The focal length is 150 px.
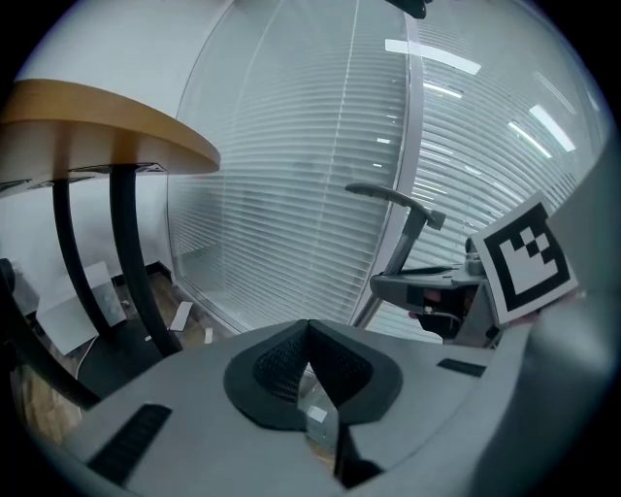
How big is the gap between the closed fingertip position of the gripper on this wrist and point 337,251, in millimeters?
256

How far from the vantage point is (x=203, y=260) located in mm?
579

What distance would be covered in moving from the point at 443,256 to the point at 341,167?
0.311 metres

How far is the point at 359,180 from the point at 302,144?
16.7 centimetres

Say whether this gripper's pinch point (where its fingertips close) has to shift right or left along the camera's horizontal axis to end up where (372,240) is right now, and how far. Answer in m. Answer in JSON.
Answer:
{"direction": "right", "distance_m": 0.135}

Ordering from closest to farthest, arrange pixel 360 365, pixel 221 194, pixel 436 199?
pixel 360 365 → pixel 436 199 → pixel 221 194

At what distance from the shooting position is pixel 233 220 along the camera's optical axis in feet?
1.472

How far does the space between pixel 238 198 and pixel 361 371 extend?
49.0 cm

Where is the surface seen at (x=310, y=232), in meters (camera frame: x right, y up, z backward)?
(0.003, 0.042, -0.367)

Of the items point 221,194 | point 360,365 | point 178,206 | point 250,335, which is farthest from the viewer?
point 178,206

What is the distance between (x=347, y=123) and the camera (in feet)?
0.873

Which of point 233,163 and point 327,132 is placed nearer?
point 327,132

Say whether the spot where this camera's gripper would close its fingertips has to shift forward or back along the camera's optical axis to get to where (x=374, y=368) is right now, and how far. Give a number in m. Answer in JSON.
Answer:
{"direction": "back", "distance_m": 0.061}

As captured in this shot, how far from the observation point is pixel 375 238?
309 mm

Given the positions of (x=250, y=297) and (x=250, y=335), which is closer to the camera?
(x=250, y=335)

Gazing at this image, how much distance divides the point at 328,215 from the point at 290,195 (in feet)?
0.367

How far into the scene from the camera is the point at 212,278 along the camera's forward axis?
1.921 feet

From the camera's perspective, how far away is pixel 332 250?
0.358m

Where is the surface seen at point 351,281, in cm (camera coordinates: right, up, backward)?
(10.9, -8.1, -35.7)

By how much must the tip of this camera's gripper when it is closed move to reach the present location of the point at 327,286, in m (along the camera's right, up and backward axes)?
(0.043, -0.050, -0.278)

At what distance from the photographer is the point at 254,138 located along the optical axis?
350 millimetres

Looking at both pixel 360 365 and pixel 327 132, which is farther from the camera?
pixel 327 132

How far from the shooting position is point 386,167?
0.264 metres

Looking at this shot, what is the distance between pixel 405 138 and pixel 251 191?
1.341 feet

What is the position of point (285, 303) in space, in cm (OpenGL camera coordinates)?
(-7.5, -17.8, -45.9)

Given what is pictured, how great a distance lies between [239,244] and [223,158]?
0.297 metres

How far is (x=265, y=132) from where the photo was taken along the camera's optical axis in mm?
335
